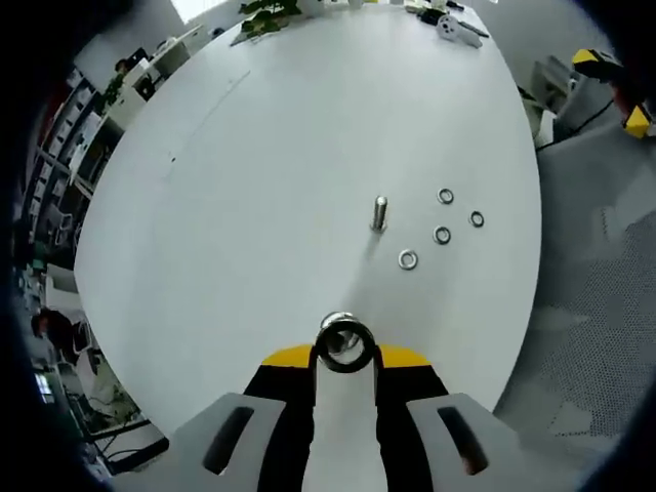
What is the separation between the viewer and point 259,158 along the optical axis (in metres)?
0.252

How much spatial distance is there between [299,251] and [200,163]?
0.757 ft

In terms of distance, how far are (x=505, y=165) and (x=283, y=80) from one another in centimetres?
38.9

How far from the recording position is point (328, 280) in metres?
0.210

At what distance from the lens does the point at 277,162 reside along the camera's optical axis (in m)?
0.247

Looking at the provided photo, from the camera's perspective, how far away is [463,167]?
0.221 metres

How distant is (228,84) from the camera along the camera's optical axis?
0.321 m

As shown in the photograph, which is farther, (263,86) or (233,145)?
(263,86)

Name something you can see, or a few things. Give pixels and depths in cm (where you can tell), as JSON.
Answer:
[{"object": "tabletop", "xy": [256, 185], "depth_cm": 24.3}, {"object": "washer", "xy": [343, 341]}, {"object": "stud", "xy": [379, 213], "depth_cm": 17.2}]

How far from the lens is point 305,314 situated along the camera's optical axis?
0.672 ft

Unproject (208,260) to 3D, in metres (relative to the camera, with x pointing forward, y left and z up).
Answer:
(0.228, 0.163, -0.013)

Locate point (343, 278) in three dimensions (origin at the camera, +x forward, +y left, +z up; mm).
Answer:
(209, -2, -27)

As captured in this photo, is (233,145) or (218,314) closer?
(218,314)

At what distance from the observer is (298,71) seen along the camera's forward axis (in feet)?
0.974

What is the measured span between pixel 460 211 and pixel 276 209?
0.205m

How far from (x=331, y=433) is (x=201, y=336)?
0.189m

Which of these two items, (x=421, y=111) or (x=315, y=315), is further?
(x=421, y=111)

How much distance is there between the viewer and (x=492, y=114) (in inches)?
9.33
